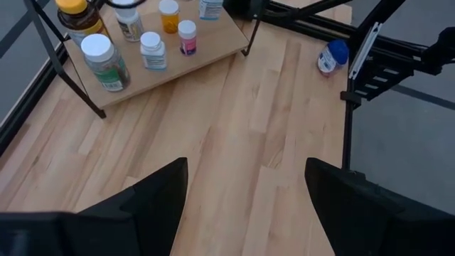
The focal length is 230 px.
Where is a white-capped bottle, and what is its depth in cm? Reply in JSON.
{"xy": [152, 45], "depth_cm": 45.9}
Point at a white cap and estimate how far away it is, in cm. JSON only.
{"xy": [98, 50], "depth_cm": 40.0}
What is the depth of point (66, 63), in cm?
55.5
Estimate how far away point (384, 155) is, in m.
1.571
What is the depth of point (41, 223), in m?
0.034
